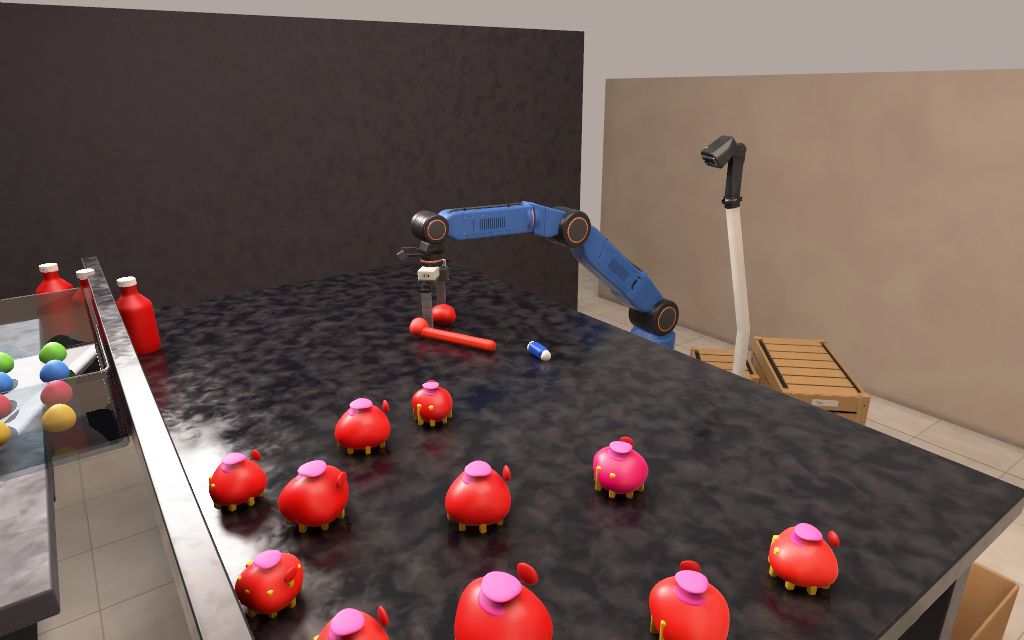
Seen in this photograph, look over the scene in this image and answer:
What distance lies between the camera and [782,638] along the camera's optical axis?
0.788m

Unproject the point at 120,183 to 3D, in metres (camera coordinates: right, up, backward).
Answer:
(-1.541, 0.537, -2.485)

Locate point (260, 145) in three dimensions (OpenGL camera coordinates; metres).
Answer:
(-1.094, 0.759, -2.747)

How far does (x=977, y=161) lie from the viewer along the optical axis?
249.2 cm

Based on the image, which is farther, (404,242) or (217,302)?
(404,242)

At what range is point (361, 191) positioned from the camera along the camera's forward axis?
10.077ft

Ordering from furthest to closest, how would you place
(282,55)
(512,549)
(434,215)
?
(282,55), (434,215), (512,549)

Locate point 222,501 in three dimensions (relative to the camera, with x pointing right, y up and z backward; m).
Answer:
(-0.468, -0.293, -1.020)

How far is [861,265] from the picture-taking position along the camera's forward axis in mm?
2945

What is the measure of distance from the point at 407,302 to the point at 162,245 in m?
1.289

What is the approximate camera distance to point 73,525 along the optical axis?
7.194 ft

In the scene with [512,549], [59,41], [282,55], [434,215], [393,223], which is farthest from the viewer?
[393,223]

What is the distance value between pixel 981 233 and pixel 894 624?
233.2 cm

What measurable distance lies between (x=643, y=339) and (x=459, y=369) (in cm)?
52.0

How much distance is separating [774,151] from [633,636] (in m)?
2.931

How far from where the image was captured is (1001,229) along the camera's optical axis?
97.47 inches

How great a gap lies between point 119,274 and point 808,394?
8.697ft

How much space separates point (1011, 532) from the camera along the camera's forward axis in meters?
2.099

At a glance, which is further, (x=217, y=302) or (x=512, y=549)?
(x=217, y=302)

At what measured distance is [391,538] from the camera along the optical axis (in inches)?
38.29

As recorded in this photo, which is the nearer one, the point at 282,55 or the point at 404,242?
the point at 282,55

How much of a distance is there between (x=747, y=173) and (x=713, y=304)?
77.3 cm

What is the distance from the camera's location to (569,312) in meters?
1.933
